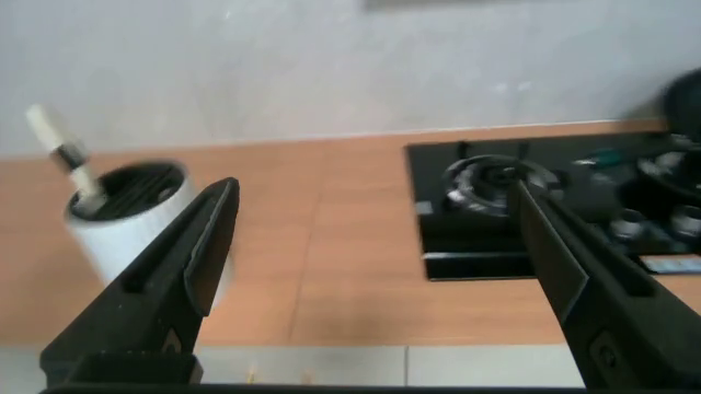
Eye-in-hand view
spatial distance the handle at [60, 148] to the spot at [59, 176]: 59.1 centimetres
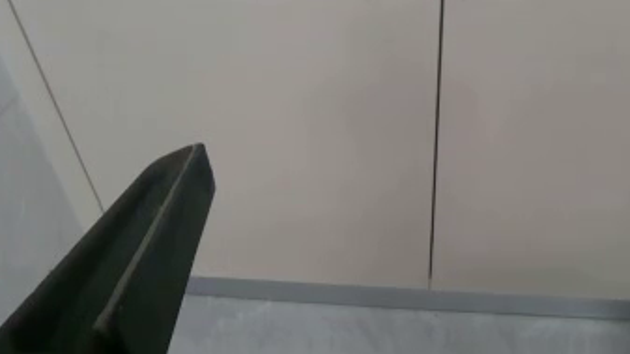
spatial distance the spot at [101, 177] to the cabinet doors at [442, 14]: 44.3 centimetres
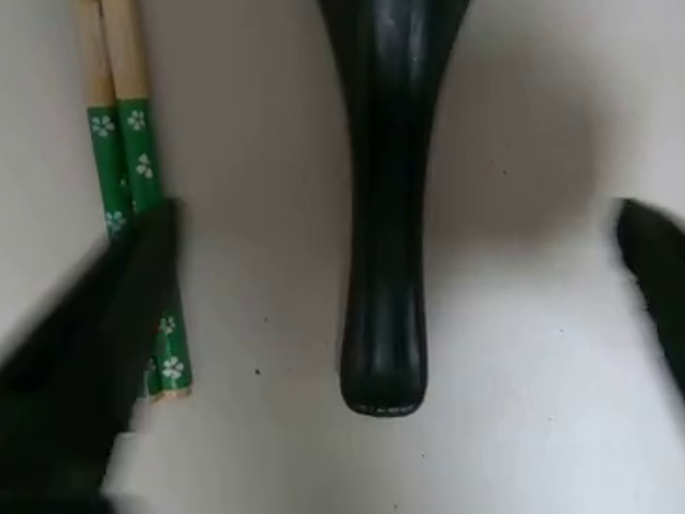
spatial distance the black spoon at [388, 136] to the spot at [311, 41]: 3.5 centimetres
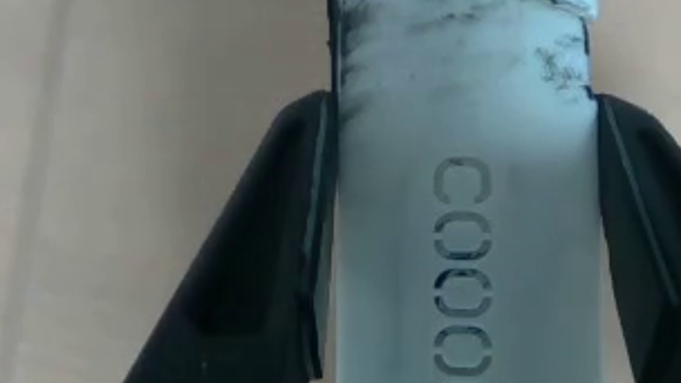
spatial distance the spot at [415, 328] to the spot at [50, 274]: 11.0 centimetres
